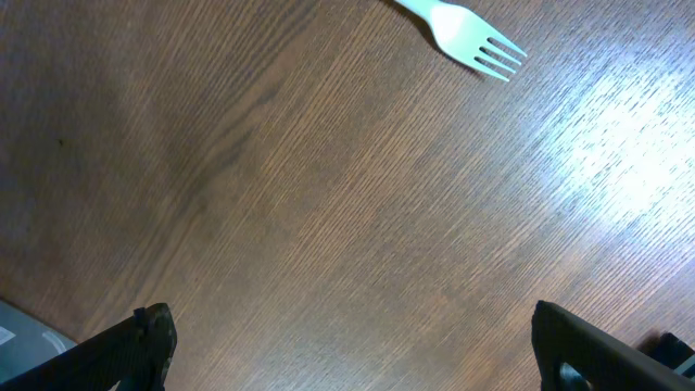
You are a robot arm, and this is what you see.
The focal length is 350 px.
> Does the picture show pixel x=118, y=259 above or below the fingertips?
above
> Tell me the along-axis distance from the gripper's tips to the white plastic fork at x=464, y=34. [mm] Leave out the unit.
152
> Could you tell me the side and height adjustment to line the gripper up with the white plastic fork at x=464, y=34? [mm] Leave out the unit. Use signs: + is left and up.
[-69, +71]
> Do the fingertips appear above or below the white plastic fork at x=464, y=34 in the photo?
below
